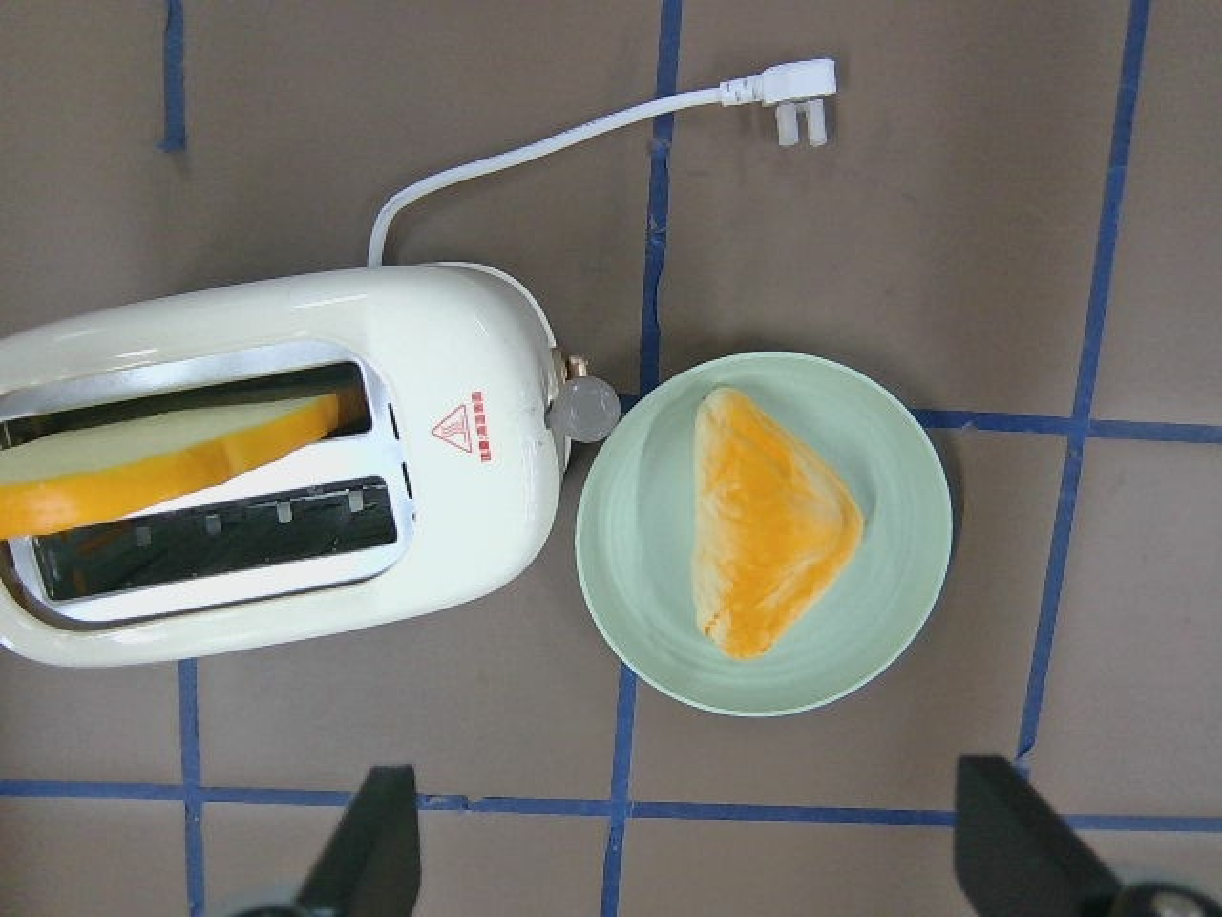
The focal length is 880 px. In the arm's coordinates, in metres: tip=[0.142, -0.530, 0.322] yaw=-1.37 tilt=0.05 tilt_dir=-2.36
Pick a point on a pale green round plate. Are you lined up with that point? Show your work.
Pale green round plate: pixel (638, 497)
Going straight down, the gripper lands at: (623, 490)
Gap right in the picture ≈ 0.008 m
Gap up in the picture ≈ -0.005 m
Picture right, in the arm's axes = (cos(yaw), sin(yaw)) = (cos(-1.37), sin(-1.37)) = (0.199, -0.980)
Picture up, in the arm's axes = (-sin(yaw), cos(yaw)) = (0.980, 0.199)
Move = gap right × picture right + gap up × picture up = 0.008 × (0.199, -0.980) + (-0.005) × (0.980, 0.199) = (-0.003, -0.009) m
Goal = tip + move = (0.142, -0.530) + (-0.003, -0.009) = (0.139, -0.539) m
Distance to move = √((-0.003)² + (-0.009)²) = 0.009 m
Lined up (within 0.02 m)? 0.009 < 0.02, so yes
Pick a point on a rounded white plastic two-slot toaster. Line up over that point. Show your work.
Rounded white plastic two-slot toaster: pixel (413, 511)
Going straight down, the gripper lands at: (623, 490)
Gap right in the picture ≈ -0.081 m
Gap up in the picture ≈ 0.020 m (measured parallel to the ground, though from here the point appears below the landing spot)
Picture right, in the arm's axes = (cos(yaw), sin(yaw)) = (cos(-1.37), sin(-1.37)) = (0.199, -0.980)
Picture up, in the arm's axes = (-sin(yaw), cos(yaw)) = (0.980, 0.199)
Move = gap right × picture right + gap up × picture up = -0.081 × (0.199, -0.980) + 0.020 × (0.980, 0.199) = (0.003, 0.083) m
Goal = tip + move = (0.142, -0.530) + (0.003, 0.083) = (0.145, -0.447) m
Distance to move = √(0.003² + 0.083²) = 0.083 m
Lined up before the move (within 0.02 m)? 0.083 ≥ 0.02, so no
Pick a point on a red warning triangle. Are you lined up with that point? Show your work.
Red warning triangle: pixel (451, 430)
Going straight down, the gripper lands at: (623, 490)
Gap right in the picture ≈ -0.064 m
Gap up in the picture ≈ 0.050 m
Picture right, in the arm's axes = (cos(yaw), sin(yaw)) = (cos(-1.37), sin(-1.37)) = (0.199, -0.980)
Picture up, in the arm's axes = (-sin(yaw), cos(yaw)) = (0.980, 0.199)
Move = gap right × picture right + gap up × picture up = -0.064 × (0.199, -0.980) + 0.050 × (0.980, 0.199) = (0.036, 0.073) m
Goal = tip + move = (0.142, -0.530) + (0.036, 0.073) = (0.178, -0.457) m
Distance to move = √(0.036² + 0.073²) = 0.081 m
Lined up (within 0.02 m)? 0.081 ≥ 0.02, so no
